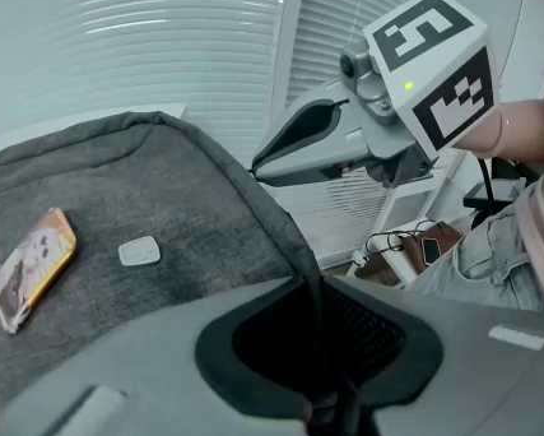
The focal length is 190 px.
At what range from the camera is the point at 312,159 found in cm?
13.1

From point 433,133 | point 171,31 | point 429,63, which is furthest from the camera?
point 171,31

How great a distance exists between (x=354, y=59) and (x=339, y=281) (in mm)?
140

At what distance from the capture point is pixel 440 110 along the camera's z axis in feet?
0.204

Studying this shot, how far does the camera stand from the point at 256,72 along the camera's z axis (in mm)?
371

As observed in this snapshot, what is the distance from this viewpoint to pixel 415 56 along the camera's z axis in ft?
0.179

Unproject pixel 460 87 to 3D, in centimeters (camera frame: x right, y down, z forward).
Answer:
(8.8, -6.0, 5.0)

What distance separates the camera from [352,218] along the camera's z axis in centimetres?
81.0

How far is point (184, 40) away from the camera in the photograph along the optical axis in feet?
0.963

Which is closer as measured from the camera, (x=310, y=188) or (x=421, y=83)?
(x=421, y=83)

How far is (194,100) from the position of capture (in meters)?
0.394

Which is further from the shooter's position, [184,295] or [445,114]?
[184,295]

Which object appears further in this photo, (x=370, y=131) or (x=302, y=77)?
(x=302, y=77)

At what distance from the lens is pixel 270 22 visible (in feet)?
0.957

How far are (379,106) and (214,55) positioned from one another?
41.8 centimetres

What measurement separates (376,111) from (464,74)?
0.176ft

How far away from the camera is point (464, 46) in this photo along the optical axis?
0.114 feet

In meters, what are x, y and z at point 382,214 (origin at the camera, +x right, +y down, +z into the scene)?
(0.499, -0.002, 0.783)

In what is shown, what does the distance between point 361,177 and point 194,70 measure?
626 millimetres

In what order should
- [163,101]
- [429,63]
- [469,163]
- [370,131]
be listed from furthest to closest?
[469,163] → [163,101] → [370,131] → [429,63]

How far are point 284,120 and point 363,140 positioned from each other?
0.275ft

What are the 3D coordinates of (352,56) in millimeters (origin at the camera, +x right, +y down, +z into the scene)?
(49, -105, 91)

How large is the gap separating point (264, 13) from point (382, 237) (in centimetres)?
81.9
